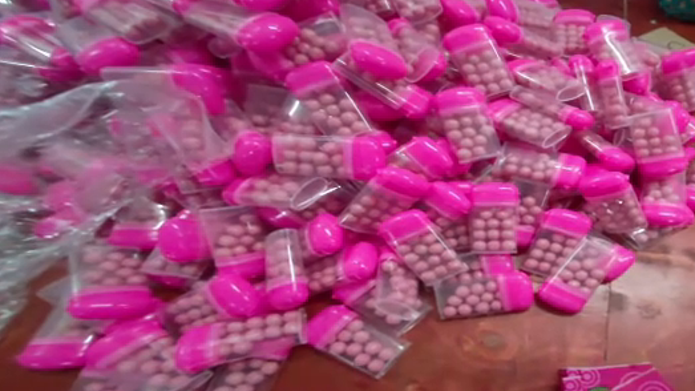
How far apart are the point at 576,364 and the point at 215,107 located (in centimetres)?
34.6

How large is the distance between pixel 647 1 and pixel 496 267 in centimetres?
54.5

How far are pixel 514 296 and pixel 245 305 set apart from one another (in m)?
0.180

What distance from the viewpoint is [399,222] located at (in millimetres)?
311

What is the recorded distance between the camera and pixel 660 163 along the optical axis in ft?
0.923

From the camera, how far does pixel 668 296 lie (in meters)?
0.255

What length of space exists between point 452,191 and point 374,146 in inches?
2.63

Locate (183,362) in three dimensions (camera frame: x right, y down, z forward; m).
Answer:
(-0.090, 0.133, 0.301)

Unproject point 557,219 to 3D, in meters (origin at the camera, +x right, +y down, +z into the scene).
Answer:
(0.152, 0.023, 0.292)

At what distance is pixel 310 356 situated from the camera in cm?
31.5

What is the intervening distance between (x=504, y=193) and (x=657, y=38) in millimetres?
387

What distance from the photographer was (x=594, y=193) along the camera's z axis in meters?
0.274

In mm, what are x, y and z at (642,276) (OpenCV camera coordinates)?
(223, 84, 272)

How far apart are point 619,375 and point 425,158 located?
0.243 meters

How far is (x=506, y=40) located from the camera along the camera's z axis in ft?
1.071

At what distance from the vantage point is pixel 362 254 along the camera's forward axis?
1.044 ft

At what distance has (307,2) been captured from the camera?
1.170 ft

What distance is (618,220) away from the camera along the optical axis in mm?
282
